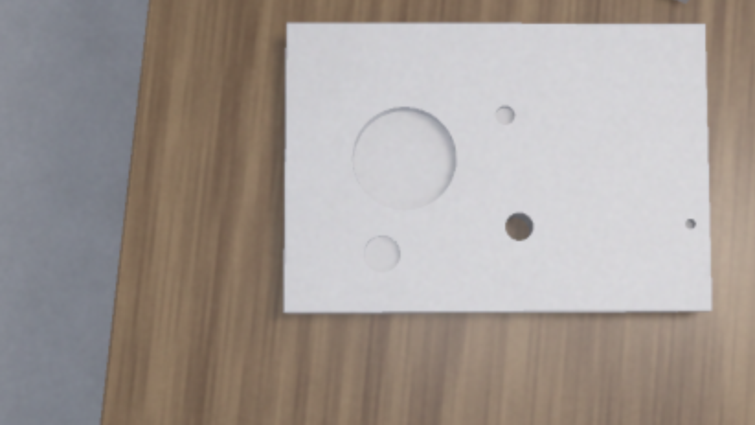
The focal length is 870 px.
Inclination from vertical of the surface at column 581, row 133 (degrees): 90
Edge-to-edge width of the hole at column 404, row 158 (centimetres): 4.2
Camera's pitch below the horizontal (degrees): 81
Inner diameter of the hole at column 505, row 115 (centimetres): 0.8
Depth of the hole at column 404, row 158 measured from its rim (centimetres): 0.7
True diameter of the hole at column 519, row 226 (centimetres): 1.1
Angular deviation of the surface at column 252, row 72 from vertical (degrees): 90
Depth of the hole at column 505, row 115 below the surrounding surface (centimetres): 0.4
